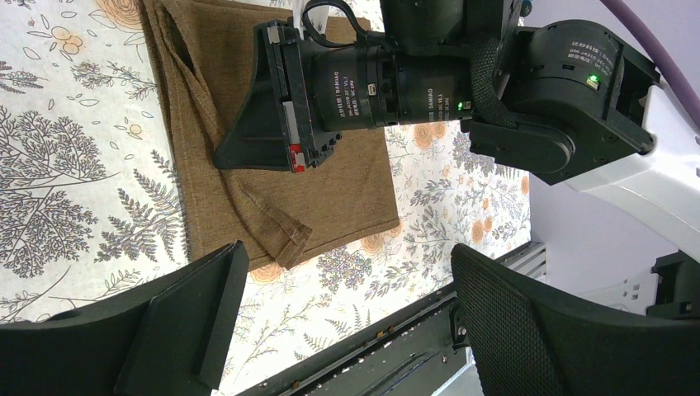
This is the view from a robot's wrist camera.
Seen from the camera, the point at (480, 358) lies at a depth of 11.5cm.
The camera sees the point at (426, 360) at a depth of 51.9cm.
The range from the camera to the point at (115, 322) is 6.8cm.
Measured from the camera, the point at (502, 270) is 10.6cm away.
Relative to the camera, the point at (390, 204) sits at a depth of 45.4cm.
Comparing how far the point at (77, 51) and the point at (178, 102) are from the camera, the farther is the point at (178, 102).
